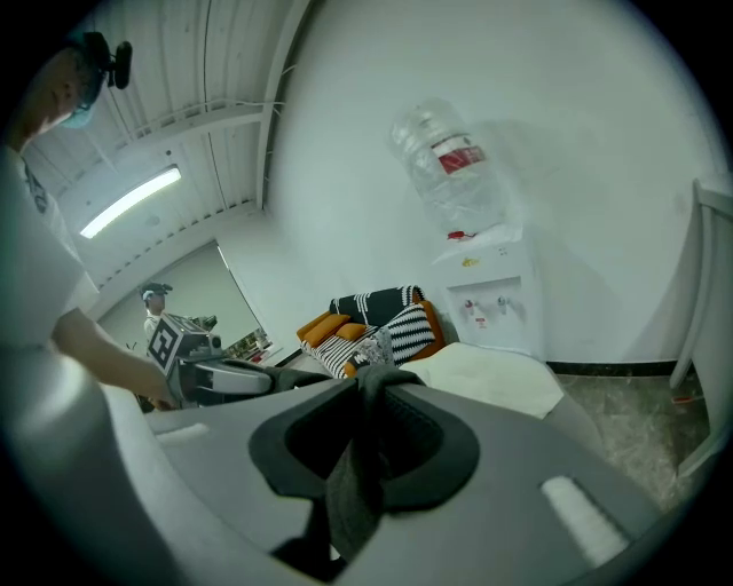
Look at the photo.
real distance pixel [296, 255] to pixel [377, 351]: 236.8 cm
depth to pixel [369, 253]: 131.1 cm
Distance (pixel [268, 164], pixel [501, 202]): 277.9 cm
